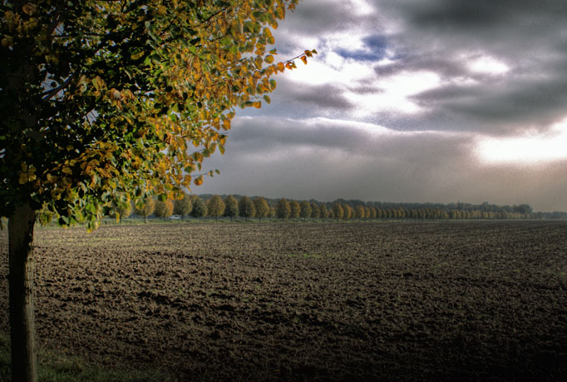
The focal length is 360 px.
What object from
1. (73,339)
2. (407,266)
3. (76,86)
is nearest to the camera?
(76,86)

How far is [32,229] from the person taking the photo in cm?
489

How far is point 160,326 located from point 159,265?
32.4 feet

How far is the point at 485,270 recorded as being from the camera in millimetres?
18825

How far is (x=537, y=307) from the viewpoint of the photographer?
11.4 meters

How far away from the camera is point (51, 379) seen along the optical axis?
556 cm

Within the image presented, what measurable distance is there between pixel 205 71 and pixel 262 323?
716 centimetres

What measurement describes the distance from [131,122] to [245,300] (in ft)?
28.6

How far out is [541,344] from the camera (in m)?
8.04

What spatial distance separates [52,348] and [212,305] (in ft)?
14.2

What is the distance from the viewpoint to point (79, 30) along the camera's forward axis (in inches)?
173

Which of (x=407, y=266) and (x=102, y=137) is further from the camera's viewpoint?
(x=407, y=266)

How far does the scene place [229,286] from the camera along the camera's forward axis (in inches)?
527

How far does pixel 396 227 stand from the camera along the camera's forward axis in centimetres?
7031

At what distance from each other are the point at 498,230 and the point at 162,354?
67.0 metres

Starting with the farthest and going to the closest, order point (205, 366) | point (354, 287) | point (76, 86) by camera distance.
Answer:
point (354, 287), point (205, 366), point (76, 86)

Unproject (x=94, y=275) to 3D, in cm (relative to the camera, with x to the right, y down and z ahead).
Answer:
(-756, 336, 1466)

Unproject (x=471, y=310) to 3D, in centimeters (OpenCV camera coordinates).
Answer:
(575, 362, 1085)

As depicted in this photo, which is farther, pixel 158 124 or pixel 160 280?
pixel 160 280

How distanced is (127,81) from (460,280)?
16.1 metres

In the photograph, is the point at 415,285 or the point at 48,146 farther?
the point at 415,285

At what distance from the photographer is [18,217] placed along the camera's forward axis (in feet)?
15.6

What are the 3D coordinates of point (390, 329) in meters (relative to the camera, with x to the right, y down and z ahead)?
(2.64, 3.42, 8.83)
